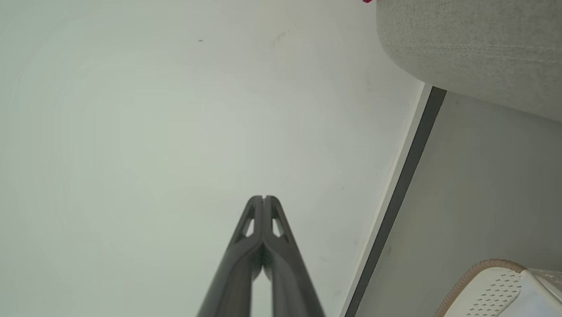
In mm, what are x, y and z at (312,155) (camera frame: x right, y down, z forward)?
(83, -6, 690)

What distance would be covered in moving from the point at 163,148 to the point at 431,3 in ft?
1.93

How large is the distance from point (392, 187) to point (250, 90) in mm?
484

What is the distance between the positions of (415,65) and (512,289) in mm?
392

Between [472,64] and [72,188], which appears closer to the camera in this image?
[472,64]

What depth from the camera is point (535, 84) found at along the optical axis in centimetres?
18.4

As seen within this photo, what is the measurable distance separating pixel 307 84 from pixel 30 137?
0.67 metres

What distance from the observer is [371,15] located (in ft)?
1.90

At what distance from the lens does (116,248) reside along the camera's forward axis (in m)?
0.72

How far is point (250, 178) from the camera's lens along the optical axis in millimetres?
693

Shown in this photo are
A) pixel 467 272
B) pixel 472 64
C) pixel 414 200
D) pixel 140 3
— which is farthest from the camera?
pixel 414 200

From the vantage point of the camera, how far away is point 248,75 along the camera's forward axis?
59.3 centimetres

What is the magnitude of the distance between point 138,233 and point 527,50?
85.0 cm

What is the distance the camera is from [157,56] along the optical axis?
1.812ft

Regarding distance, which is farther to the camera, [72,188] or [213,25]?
[72,188]

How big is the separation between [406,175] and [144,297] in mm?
950

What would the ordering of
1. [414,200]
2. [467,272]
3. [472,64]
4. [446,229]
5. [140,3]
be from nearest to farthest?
[472,64] < [467,272] < [140,3] < [446,229] < [414,200]

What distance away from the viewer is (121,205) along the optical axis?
2.206ft

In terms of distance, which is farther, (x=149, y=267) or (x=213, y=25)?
(x=149, y=267)

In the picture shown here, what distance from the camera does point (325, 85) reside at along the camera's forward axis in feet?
2.05

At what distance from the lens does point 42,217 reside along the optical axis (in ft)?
2.12

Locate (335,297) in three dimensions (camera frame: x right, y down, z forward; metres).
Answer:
(0.210, 0.532, 0.931)

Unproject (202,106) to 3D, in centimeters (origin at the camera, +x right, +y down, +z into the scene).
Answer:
(-18.5, -12.0, 60.5)
